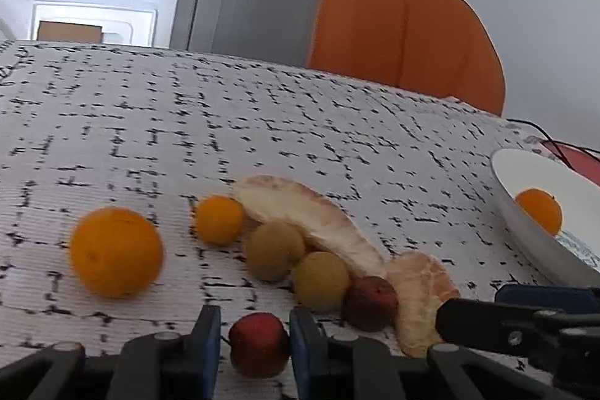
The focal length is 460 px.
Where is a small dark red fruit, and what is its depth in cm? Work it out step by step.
Position in the image: (260, 340)
Opposite edges: (259, 312), (259, 378)
Size in pixels = 378 - 312 = 66 px
Actual size ≈ 2.0 cm
Depth = focal length * actual size / size in pixels = 460 * 2.0 / 66 = 13.9 cm
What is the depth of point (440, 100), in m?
0.57
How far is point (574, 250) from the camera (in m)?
0.31
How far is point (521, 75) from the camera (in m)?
1.11
